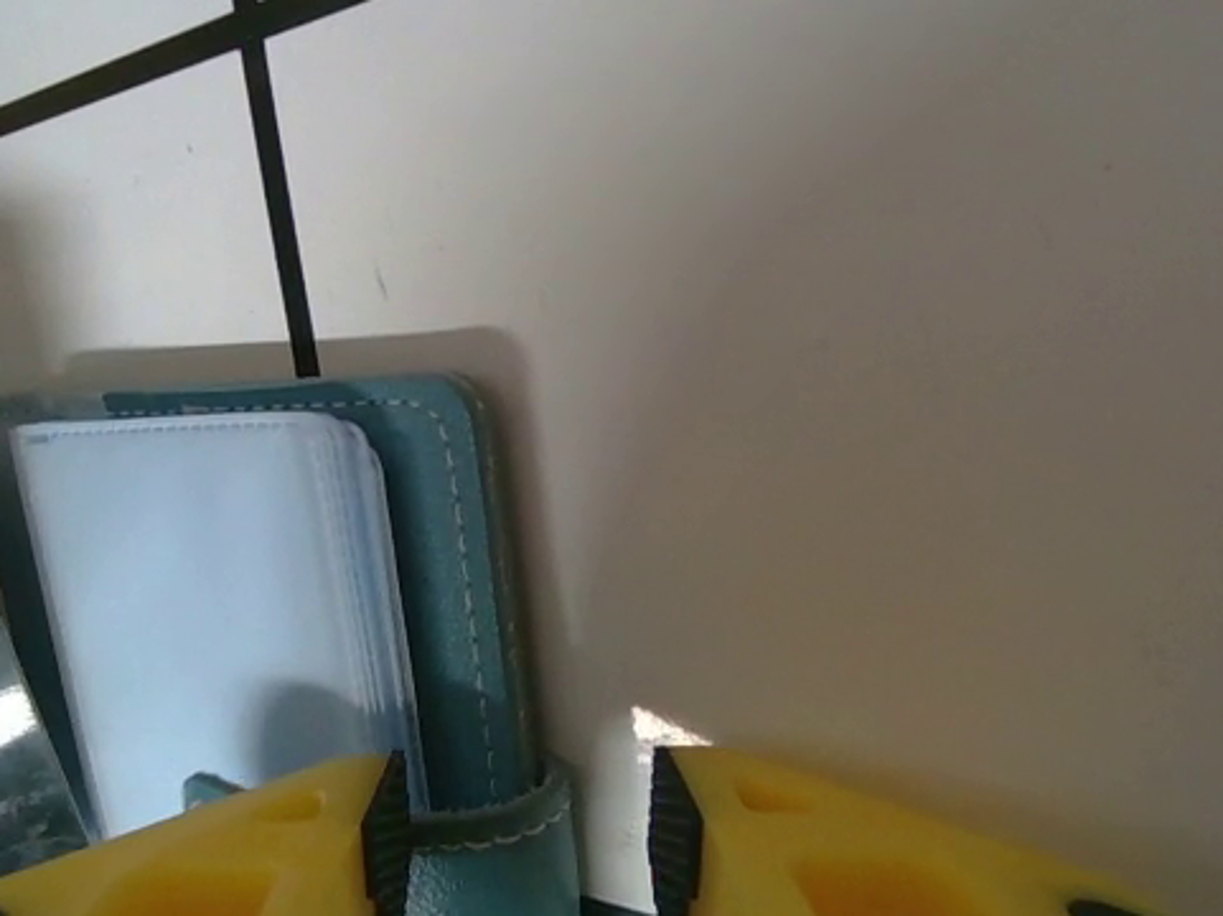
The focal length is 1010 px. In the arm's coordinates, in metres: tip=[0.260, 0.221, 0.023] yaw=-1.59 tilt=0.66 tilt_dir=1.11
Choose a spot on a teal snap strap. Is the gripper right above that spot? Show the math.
Teal snap strap: pixel (489, 914)
Spot straight below the gripper: (601, 744)
Offset right in the image ≈ -0.005 m
Offset up in the image ≈ -0.013 m
Image right, in the arm's axes = (cos(yaw), sin(yaw)) = (cos(-1.59), sin(-1.59)) = (-0.019, -1.000)
Image up, in the arm's axes = (-sin(yaw), cos(yaw)) = (1.000, -0.019)
Move = offset right * image right + offset up * image up = -0.005 * (-0.019, -1.000) + (-0.013) * (1.000, -0.019) = (-0.013, 0.005) m
New position = tip + move = (0.260, 0.221) + (-0.013, 0.005) = (0.247, 0.226) m
Distance to move = sqrt((-0.013)^2 + 0.005^2) = 0.014 m
Lined up (within 0.02 m)? 0.014 < 0.02, so yes
